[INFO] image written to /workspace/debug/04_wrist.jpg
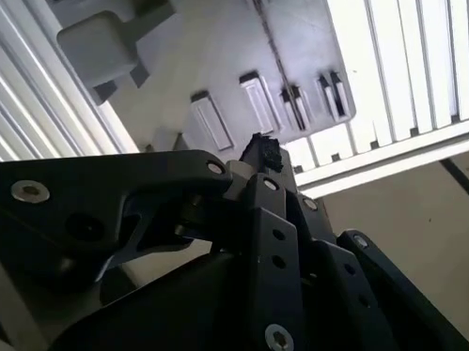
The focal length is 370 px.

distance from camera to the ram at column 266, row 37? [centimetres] I'd say 30.5 cm.
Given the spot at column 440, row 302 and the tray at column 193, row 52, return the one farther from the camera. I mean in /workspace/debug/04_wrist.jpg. The spot at column 440, row 302 lies farther out.
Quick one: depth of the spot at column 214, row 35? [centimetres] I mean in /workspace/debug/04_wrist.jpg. Close to 30.6 cm.
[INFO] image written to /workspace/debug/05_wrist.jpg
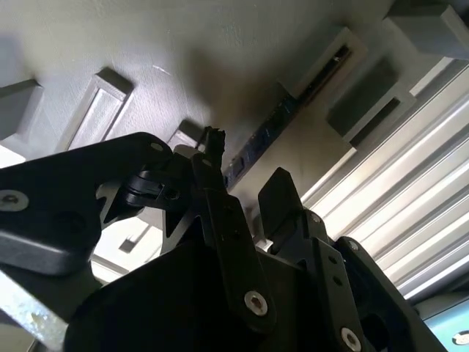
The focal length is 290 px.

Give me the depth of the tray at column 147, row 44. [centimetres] Approximately 14.0 cm.
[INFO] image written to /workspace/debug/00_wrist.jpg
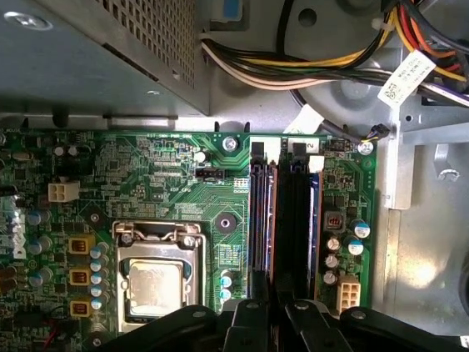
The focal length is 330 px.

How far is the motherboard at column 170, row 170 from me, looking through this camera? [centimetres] Maybe 18.3 cm.
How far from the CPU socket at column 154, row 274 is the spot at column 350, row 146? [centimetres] roughly 12.8 cm
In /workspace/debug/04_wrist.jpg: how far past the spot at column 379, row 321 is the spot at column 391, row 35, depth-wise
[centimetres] That's about 23.2 cm.
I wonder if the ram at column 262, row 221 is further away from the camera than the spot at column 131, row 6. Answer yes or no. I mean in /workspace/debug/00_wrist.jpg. yes
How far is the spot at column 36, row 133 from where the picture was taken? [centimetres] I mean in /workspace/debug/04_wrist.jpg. It's 36.7 cm away.
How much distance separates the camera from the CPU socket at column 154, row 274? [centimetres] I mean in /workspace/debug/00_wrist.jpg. Around 18.3 cm.
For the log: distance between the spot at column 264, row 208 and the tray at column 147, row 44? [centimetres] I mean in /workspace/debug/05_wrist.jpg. The distance is about 9.8 cm.
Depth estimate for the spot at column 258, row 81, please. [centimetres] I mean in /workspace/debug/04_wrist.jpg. Maybe 31.7 cm.
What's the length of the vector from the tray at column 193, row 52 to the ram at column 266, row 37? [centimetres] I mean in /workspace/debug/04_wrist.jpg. Approximately 6.3 cm.
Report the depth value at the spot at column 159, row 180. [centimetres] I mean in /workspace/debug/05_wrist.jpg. 10.1 cm from the camera.
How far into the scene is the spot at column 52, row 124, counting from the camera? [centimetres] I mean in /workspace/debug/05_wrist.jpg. The depth is 15.8 cm.
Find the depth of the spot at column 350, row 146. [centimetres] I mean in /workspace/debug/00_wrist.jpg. Roughly 17.3 cm from the viewpoint.
